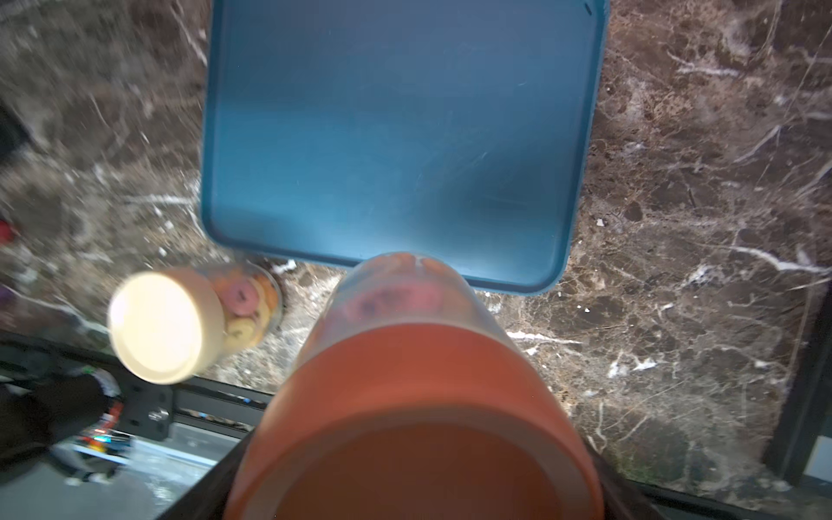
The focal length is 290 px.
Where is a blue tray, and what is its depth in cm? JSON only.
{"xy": [397, 120], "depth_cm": 28.7}
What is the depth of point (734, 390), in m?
0.269
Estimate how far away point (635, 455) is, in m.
0.284
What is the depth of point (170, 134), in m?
0.323
